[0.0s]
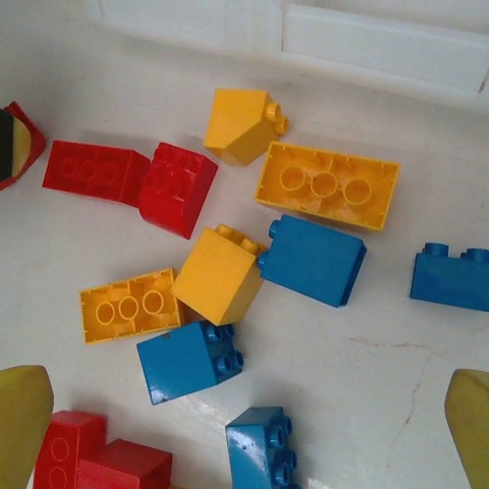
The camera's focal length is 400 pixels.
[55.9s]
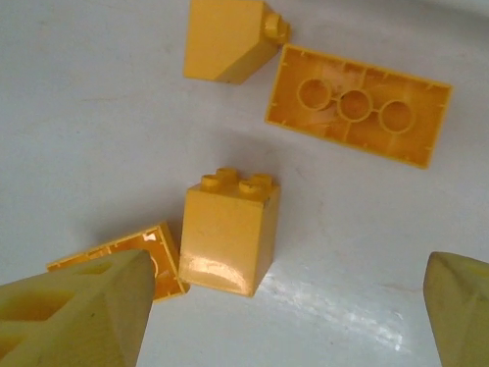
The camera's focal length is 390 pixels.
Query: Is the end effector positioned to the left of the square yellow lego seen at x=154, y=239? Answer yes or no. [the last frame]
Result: no
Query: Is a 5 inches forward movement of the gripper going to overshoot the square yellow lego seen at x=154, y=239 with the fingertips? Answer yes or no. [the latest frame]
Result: yes
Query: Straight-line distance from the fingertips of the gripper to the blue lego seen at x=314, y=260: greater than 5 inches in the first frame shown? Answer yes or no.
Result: no
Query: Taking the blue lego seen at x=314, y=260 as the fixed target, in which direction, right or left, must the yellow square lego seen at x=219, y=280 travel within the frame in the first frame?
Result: right
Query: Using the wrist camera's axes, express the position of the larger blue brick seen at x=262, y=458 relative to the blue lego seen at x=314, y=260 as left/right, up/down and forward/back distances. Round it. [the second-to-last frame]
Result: 1 inch left, 3 inches down, 0 inches back
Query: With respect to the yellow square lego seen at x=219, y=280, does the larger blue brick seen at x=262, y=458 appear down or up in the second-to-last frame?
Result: down
